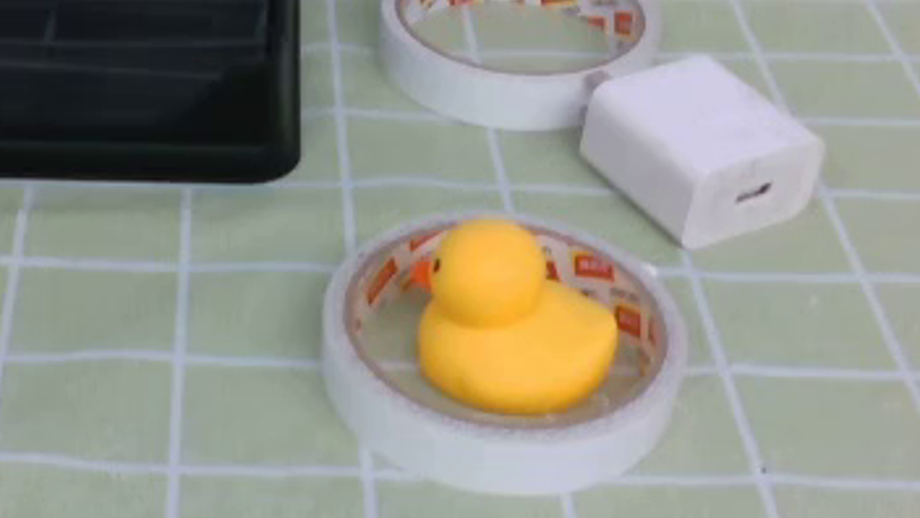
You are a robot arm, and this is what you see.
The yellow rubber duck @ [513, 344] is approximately 0.05 m in width.
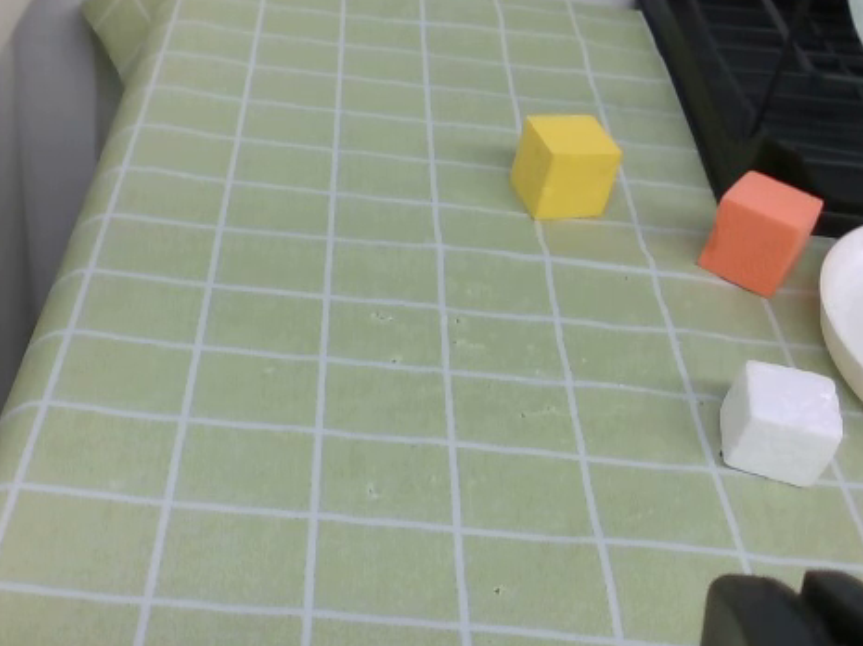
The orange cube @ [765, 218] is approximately 0.04 m in width.
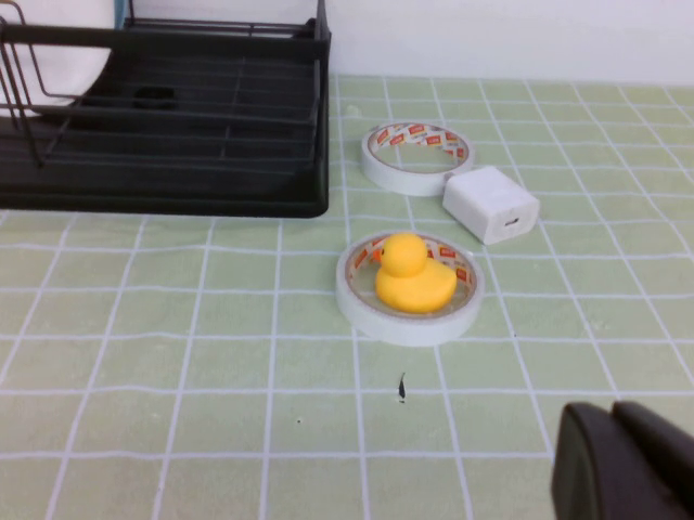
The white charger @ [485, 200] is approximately 0.07 m in width.
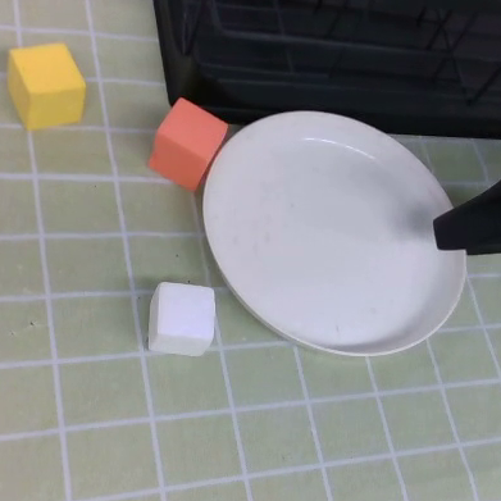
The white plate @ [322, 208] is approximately 0.19 m in width.
